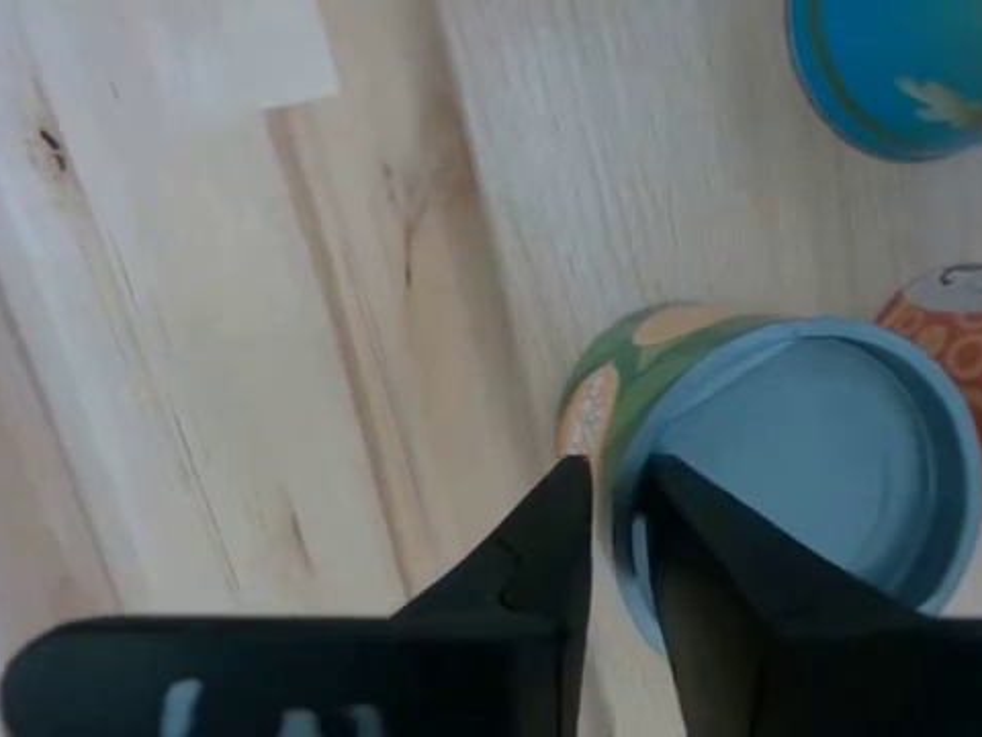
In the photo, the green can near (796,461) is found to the right of the gripper.
